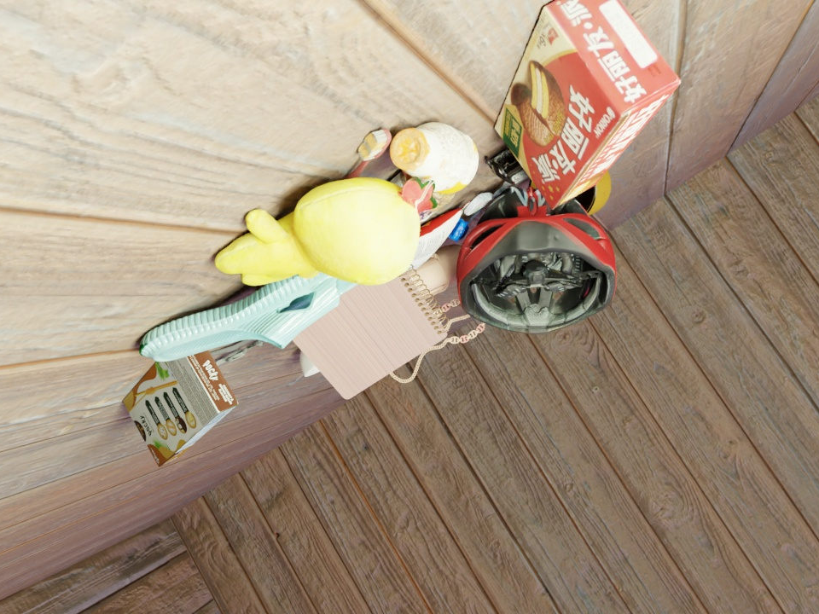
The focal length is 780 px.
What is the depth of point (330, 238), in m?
0.663
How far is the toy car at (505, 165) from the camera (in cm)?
91.5
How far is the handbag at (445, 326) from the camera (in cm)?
121.1
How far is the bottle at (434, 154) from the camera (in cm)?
71.3
